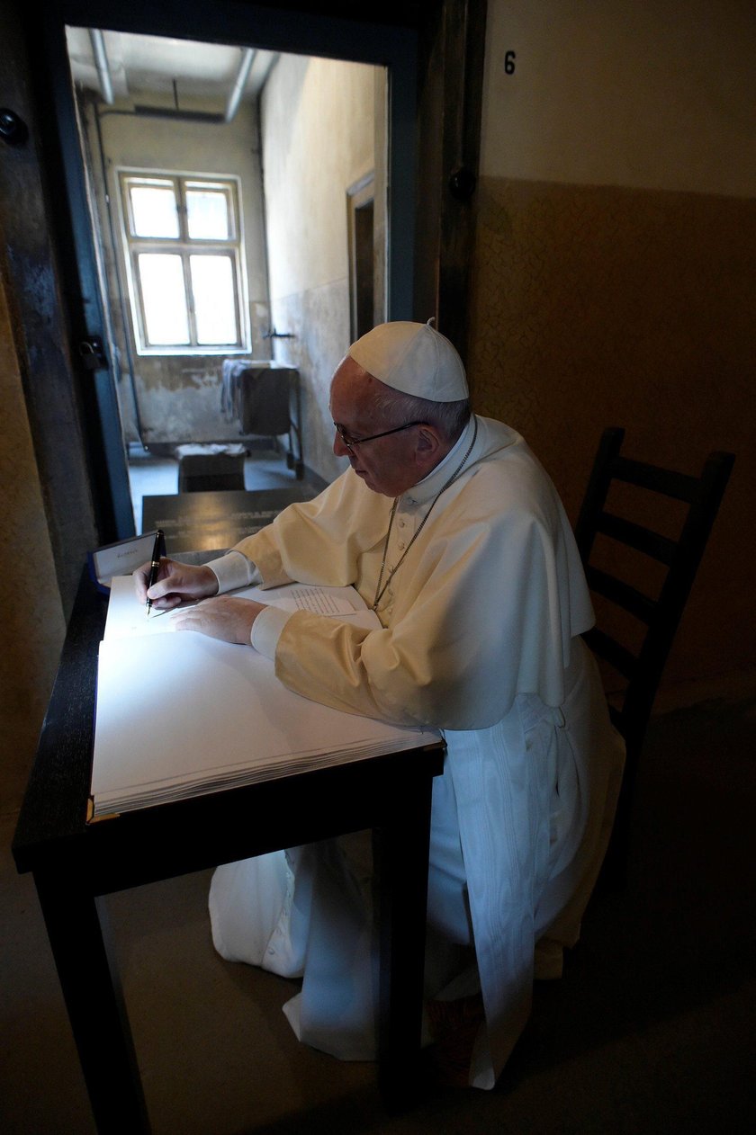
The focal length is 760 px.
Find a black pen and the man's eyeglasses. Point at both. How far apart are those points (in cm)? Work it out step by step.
Black pen: at (155, 563), depth ≈ 118.9 cm
Man's eyeglasses: at (373, 436), depth ≈ 108.7 cm
Gap across the image ≈ 38.6 cm
Depth gap = 118.9 − 108.7 = 10.2 cm
Distance = √(gap across the image² + depth gap²) = √(38.6² + 10.2²) = 39.9 cm
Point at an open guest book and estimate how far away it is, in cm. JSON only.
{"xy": [216, 709], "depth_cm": 91.9}
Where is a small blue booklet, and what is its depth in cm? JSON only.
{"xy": [120, 558], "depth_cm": 130.3}
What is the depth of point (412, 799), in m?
0.924
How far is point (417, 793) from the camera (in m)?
0.921
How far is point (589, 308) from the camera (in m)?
1.778
